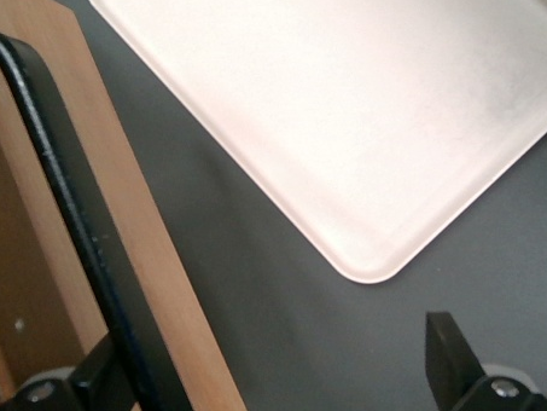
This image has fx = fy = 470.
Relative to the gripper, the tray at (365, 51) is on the right.
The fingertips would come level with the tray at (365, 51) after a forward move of 9.8 in.
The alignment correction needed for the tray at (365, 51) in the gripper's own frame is 2.0 in right and 4.4 in up.
